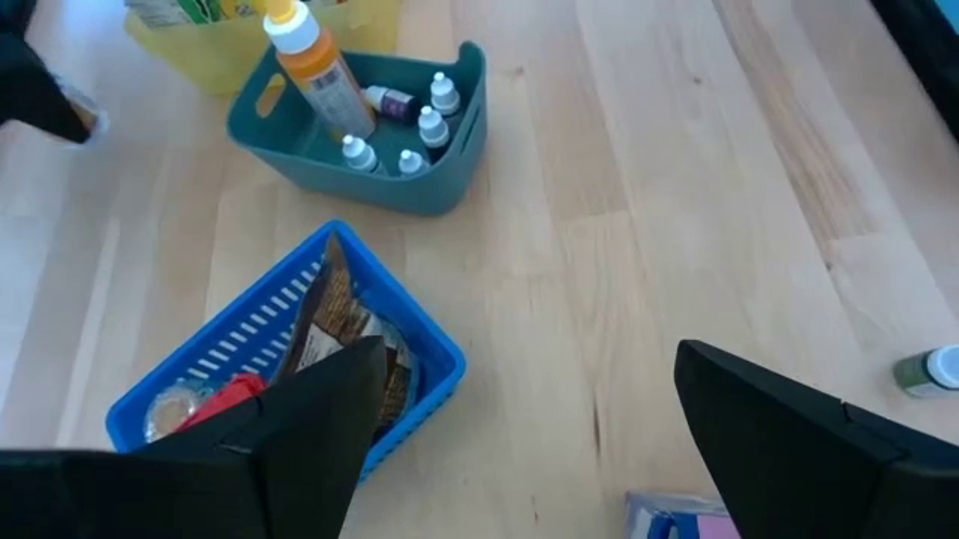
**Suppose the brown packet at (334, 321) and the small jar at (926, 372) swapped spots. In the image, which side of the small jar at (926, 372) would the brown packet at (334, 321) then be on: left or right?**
right

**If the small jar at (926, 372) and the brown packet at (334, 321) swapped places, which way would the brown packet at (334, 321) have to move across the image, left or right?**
right

